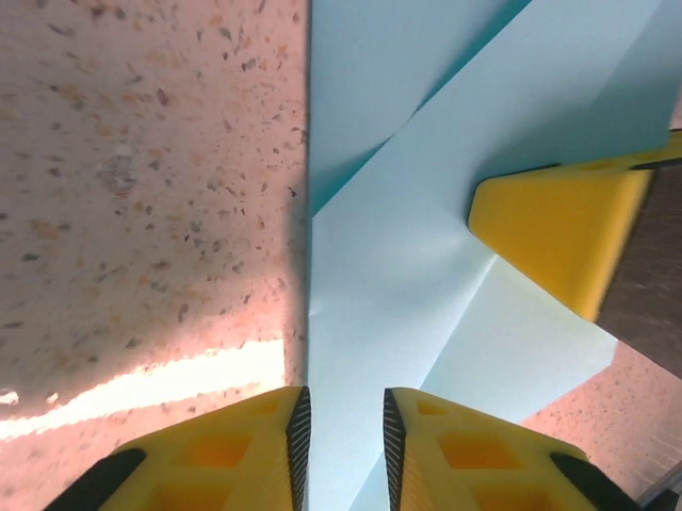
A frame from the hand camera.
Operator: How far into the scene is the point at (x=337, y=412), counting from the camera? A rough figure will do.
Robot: 15 cm
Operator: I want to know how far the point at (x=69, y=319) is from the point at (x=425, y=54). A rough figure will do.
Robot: 12 cm
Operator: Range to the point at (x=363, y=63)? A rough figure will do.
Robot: 11 cm
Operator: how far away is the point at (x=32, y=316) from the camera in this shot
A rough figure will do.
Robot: 9 cm
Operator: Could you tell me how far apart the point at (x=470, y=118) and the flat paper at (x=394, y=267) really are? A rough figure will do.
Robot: 5 cm
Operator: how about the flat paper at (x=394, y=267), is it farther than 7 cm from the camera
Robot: yes
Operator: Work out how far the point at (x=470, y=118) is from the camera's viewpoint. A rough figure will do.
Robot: 13 cm
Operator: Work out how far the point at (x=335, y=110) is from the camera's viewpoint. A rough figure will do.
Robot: 12 cm
